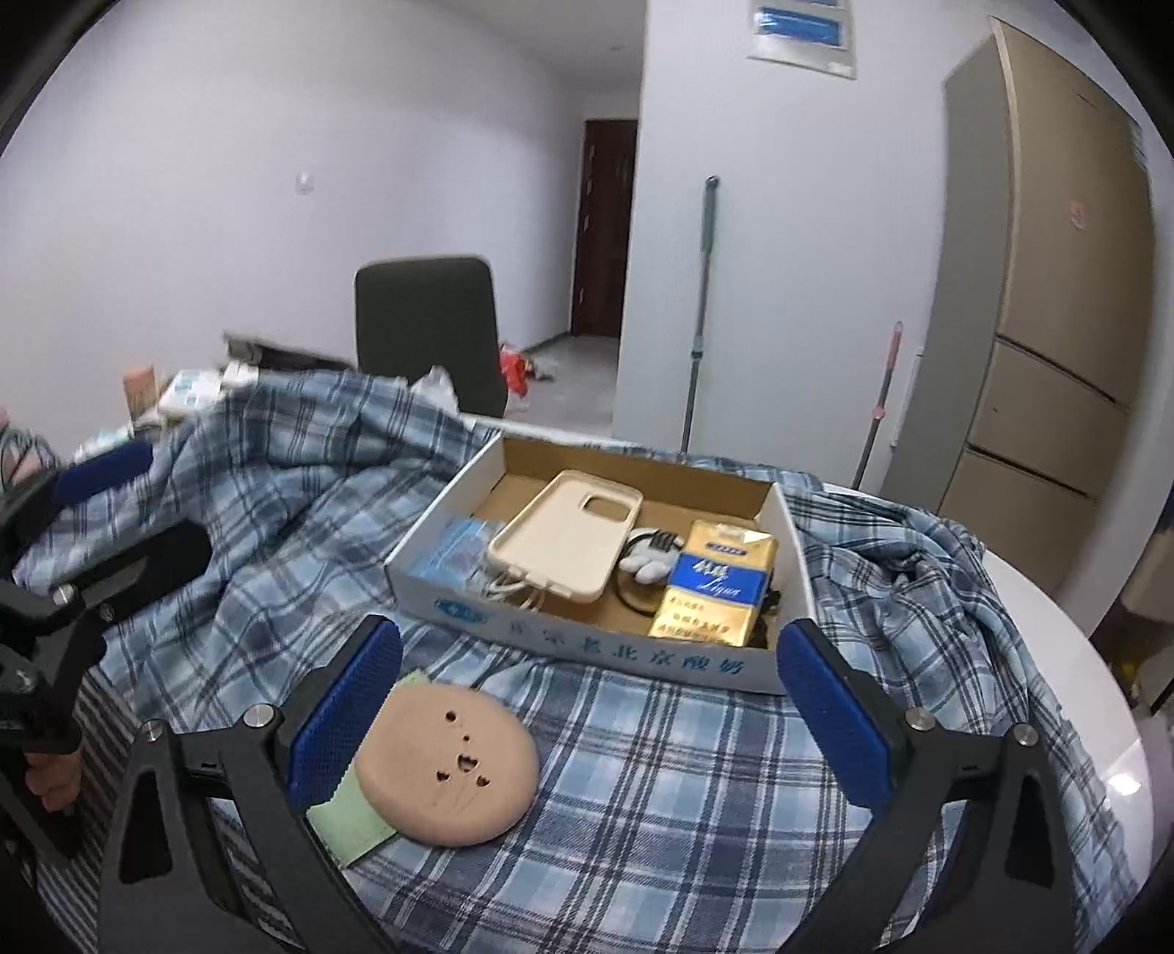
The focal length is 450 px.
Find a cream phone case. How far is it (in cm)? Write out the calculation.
Position in the image: (566, 536)
Edges: (522, 509), (619, 555)
Span in the image = √((619 − 522)² + (555 − 509)²) = 107 px
Real span ≈ 7.6 cm
Distance from the camera = focal length × real span / span in the image = 450 × 7.6 / 107 = 32.0 cm
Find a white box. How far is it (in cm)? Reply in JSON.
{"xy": [602, 639], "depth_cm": 21.8}
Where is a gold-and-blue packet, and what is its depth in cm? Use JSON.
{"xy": [716, 588], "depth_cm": 24.8}
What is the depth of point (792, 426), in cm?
130.5
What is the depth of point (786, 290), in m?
1.133
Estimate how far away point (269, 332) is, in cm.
136.3
